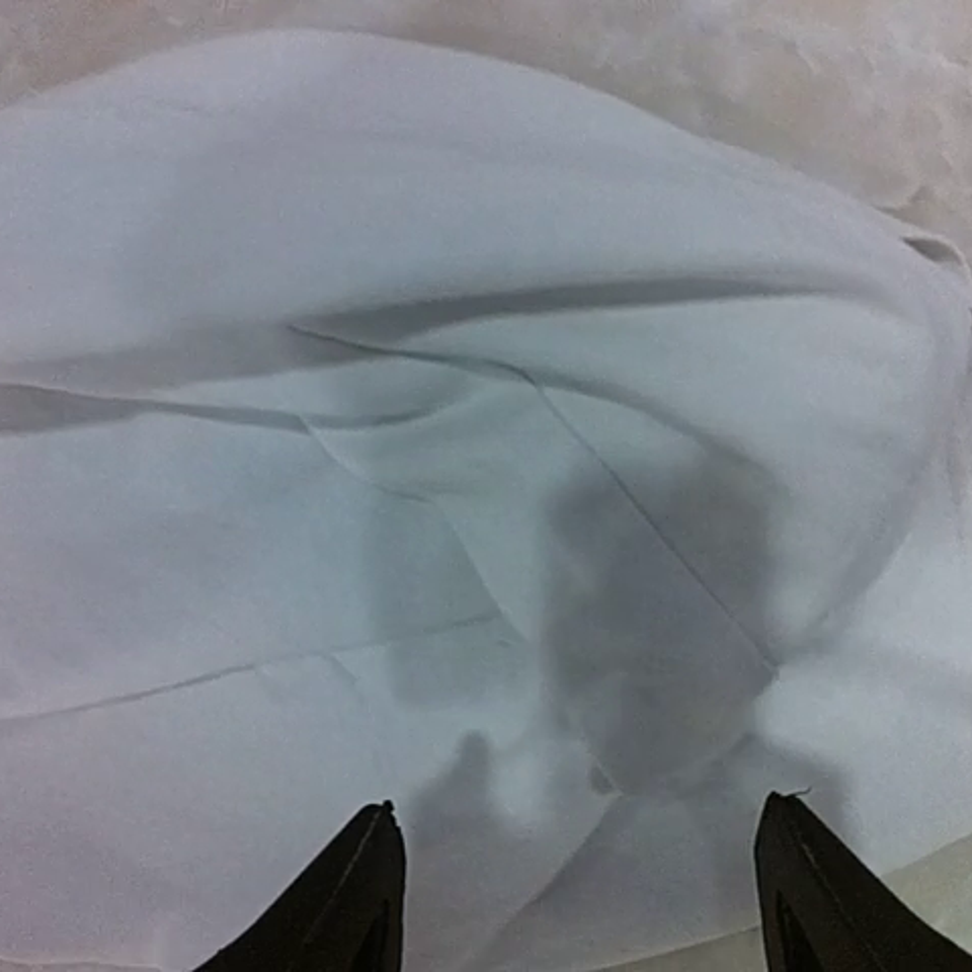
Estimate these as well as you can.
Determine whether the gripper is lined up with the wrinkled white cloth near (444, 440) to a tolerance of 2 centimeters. no
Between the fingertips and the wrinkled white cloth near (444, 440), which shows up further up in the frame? the wrinkled white cloth near (444, 440)
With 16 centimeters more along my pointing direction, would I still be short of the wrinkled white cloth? no
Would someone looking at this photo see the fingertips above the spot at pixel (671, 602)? no
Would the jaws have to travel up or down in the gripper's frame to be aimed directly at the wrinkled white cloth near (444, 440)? up
